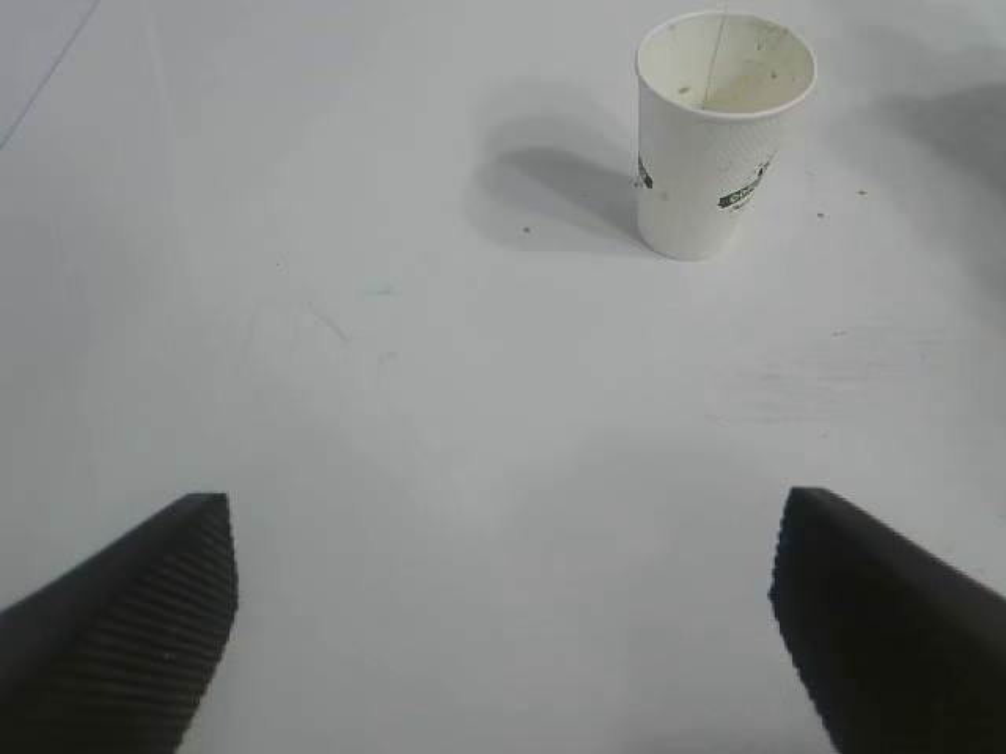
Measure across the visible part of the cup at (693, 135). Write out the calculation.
Real span ≈ 7.2 cm
Opposite edges: (640, 135), (782, 135)
Span in the image = 782 - 640 = 142 px
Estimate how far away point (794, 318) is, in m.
0.47
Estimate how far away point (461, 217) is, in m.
0.52
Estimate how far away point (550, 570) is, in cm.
38.4
